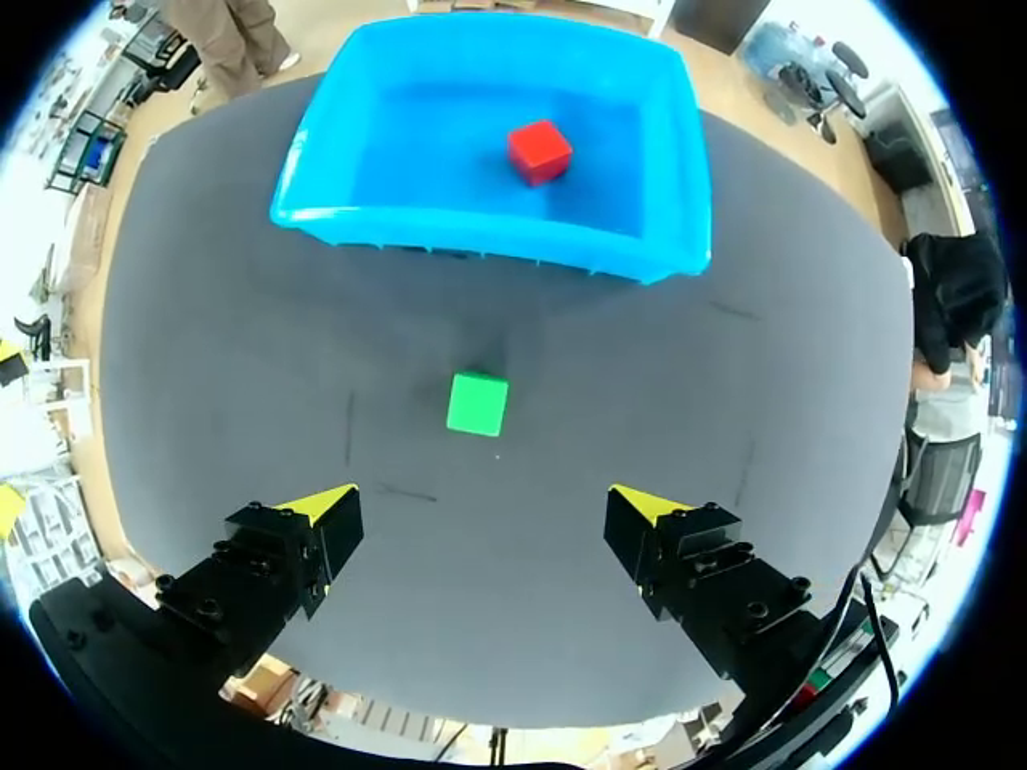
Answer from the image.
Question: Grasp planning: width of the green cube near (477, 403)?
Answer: Best guess: 1.3 inches.

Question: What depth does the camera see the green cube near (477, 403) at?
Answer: Approximately 7.2 inches.

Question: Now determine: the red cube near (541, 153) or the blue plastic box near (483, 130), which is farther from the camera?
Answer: It would be the blue plastic box.

